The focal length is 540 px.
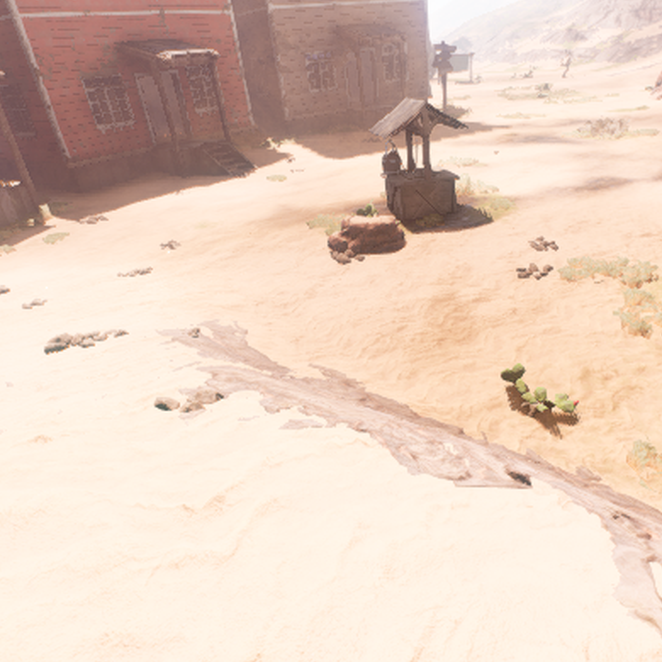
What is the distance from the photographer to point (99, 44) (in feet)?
62.7

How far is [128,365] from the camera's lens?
4.30 metres

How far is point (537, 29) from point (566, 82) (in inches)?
1259

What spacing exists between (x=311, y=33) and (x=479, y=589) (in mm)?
26737

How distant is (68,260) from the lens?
1283 cm

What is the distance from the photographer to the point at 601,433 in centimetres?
506

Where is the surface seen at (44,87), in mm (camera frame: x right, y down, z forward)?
(-8494, -7236, 18118)

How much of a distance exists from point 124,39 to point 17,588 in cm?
2172

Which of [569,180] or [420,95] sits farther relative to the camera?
[420,95]

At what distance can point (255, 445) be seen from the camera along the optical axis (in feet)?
6.69

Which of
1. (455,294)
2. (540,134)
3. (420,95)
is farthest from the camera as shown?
(420,95)

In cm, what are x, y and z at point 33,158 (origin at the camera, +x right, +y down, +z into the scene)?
(-1008, -578, 2044)

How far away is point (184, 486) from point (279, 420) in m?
0.75

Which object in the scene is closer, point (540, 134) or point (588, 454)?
point (588, 454)

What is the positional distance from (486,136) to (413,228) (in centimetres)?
1174

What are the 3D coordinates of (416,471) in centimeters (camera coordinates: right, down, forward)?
(31, 50, 187)

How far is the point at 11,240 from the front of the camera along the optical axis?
589 inches

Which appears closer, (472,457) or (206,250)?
(472,457)

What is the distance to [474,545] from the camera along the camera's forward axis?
139 centimetres

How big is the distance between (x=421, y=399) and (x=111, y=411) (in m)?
3.74

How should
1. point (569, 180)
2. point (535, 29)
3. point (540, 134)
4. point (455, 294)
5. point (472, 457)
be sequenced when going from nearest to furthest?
point (472, 457) < point (455, 294) < point (569, 180) < point (540, 134) < point (535, 29)

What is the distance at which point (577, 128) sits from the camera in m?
21.4

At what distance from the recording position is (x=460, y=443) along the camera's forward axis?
100 inches
